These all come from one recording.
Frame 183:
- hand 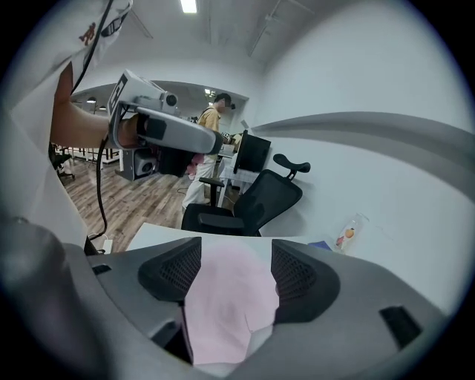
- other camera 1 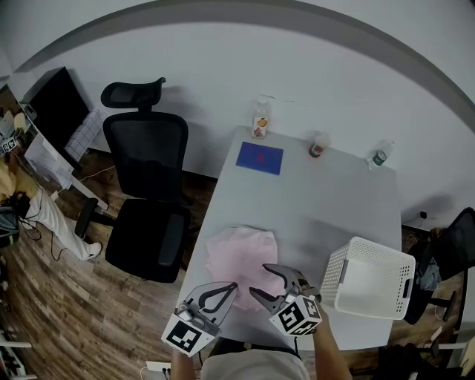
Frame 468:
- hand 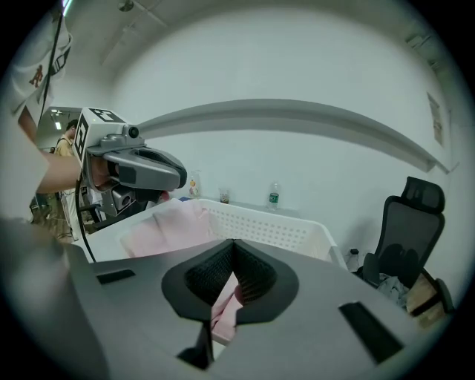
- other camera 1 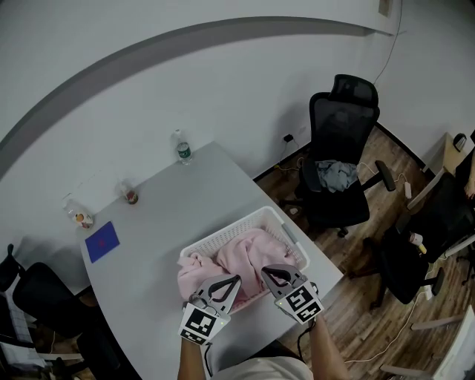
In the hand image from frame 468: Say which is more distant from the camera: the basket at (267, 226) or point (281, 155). point (281, 155)
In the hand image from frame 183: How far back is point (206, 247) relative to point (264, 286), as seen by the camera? roughly 10.0 cm
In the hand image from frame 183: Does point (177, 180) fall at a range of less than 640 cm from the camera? yes
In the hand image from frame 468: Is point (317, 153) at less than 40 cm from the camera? no
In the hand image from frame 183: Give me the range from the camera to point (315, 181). roughly 77.4 cm
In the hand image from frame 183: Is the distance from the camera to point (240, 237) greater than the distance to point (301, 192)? no
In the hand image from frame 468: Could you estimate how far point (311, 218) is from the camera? roughly 75.5 cm
